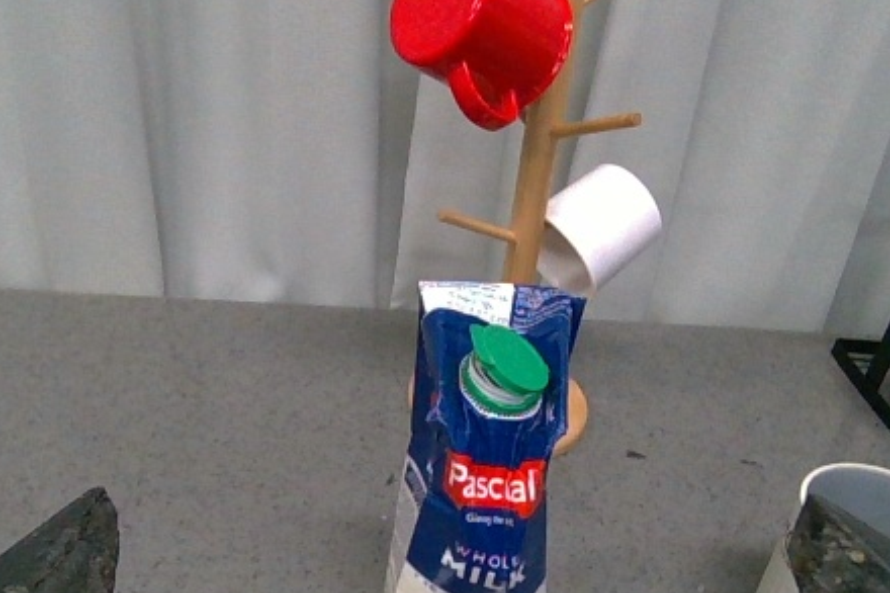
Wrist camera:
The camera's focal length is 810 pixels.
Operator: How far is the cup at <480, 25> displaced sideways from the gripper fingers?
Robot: right 1.6 in
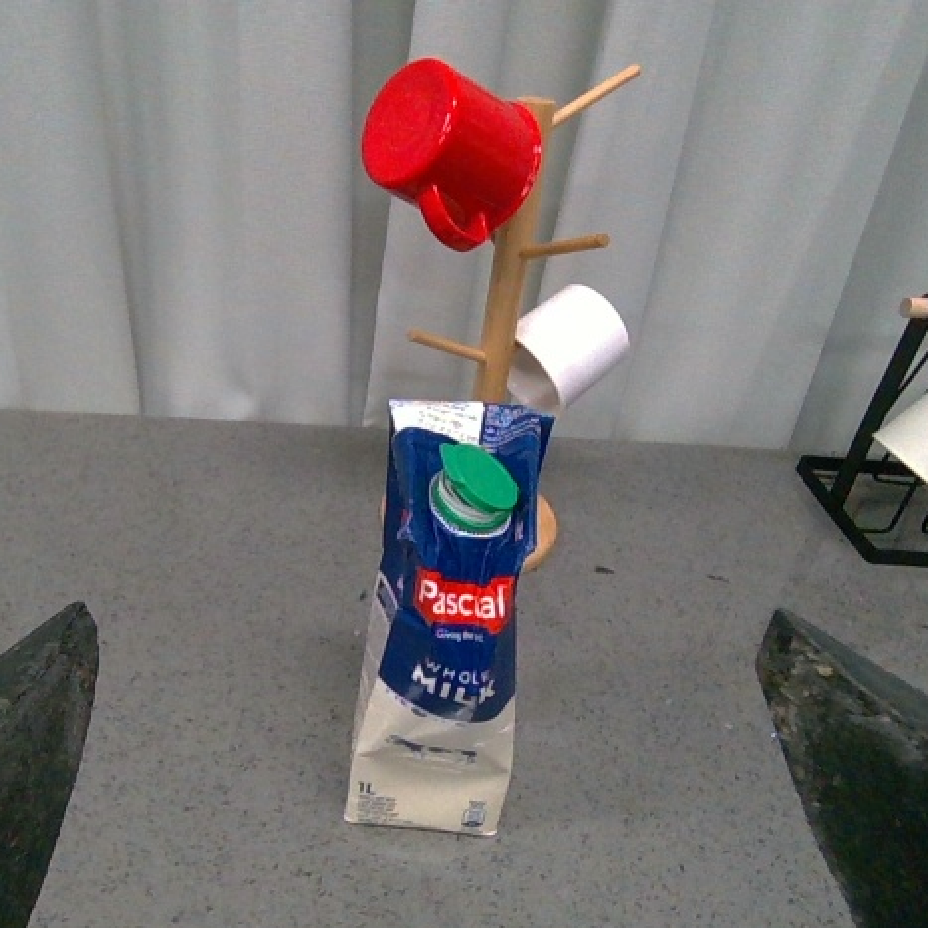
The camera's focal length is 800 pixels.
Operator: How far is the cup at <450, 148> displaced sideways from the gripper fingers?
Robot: right 1.6 in
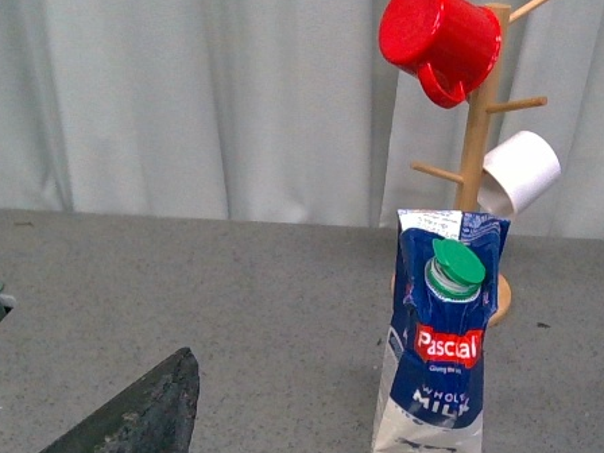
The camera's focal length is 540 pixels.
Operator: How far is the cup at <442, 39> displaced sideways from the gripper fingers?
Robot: right 1.7 in
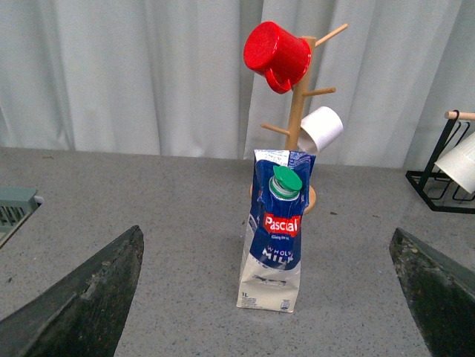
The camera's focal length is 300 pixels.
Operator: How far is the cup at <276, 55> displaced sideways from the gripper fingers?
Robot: right 1.6 in
